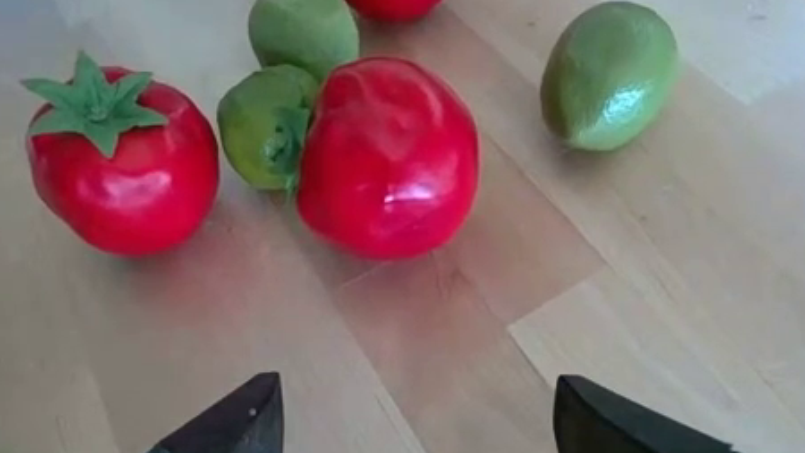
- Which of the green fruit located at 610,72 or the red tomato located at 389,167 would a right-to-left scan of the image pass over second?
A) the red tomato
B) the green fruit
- A)
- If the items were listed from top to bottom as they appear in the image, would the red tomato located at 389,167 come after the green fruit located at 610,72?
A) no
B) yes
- B)
